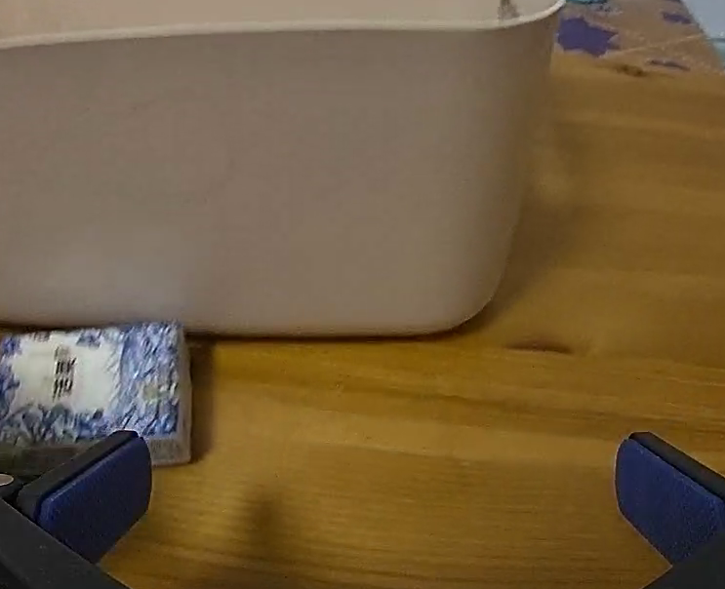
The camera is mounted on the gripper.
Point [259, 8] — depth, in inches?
13.8 in
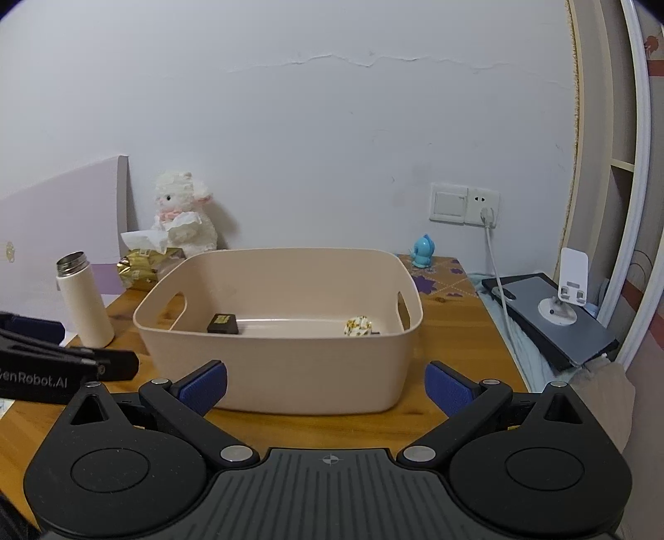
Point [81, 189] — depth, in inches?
25.1 in
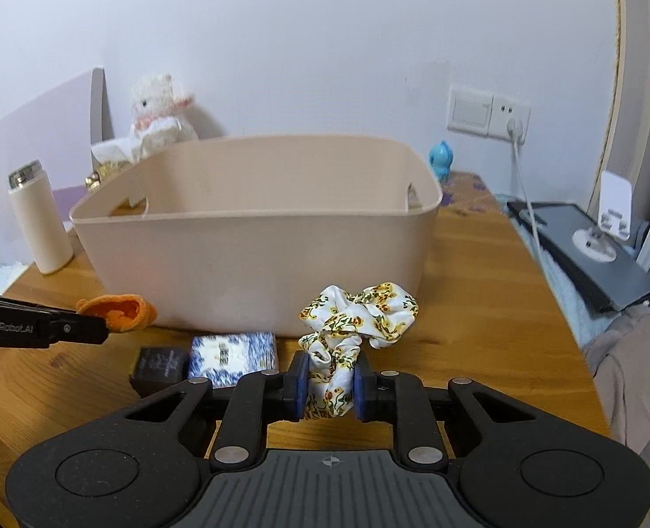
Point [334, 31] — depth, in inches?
19.8 in
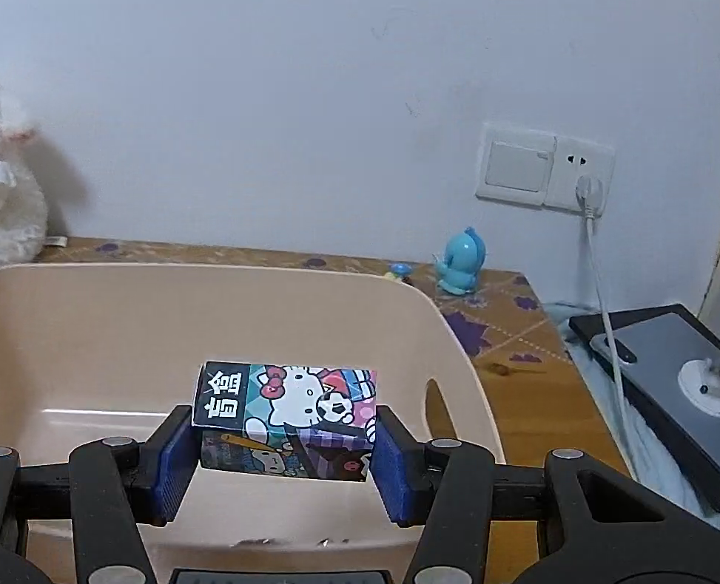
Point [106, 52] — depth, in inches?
20.8 in
